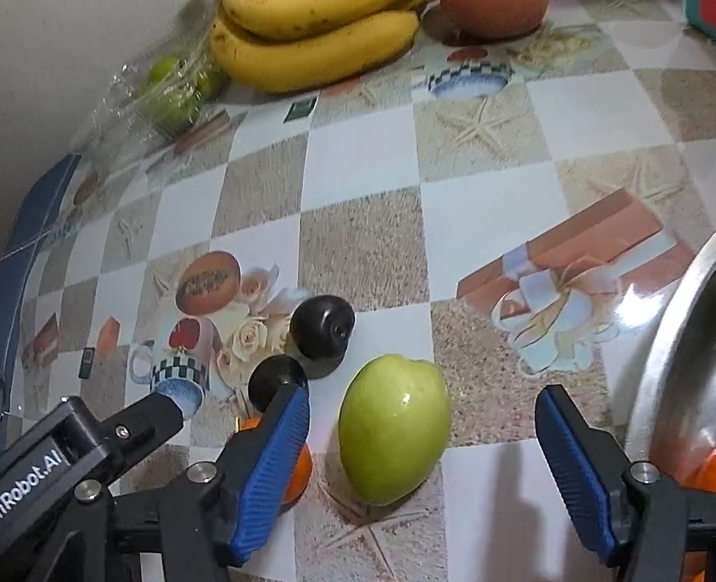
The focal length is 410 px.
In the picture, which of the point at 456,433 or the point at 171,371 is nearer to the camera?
the point at 456,433

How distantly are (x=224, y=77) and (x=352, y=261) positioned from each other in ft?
0.821

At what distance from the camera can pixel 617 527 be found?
0.057 meters

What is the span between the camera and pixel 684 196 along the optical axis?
137mm

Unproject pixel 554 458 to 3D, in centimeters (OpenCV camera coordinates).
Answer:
(5.0, 4.4, 9.2)

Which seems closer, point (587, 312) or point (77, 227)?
point (587, 312)

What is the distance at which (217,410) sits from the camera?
19.5cm

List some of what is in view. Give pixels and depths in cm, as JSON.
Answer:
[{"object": "green apple", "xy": [393, 427], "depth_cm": 12.3}, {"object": "steel bowl", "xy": [675, 333], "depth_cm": 9.7}]

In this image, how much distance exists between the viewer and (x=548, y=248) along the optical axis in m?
0.157

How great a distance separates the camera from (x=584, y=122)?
0.171 meters

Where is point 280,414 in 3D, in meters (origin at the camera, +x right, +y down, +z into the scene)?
(-0.021, 0.032, 0.103)

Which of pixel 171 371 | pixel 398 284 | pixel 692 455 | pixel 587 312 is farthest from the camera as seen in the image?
pixel 171 371

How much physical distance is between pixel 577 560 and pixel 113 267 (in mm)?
340

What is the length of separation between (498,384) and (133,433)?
0.437ft

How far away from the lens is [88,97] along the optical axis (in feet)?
1.357

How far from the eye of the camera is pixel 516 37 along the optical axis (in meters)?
0.216

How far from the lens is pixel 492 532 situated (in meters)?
0.125

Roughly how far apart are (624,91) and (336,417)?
220 millimetres
